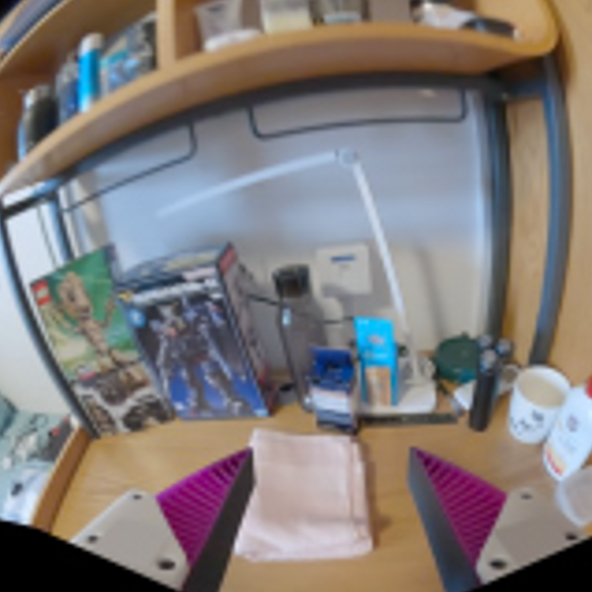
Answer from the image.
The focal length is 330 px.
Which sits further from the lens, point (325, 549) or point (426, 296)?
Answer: point (426, 296)
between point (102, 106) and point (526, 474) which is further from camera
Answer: point (526, 474)
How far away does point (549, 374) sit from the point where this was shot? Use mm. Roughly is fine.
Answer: 380 millimeters
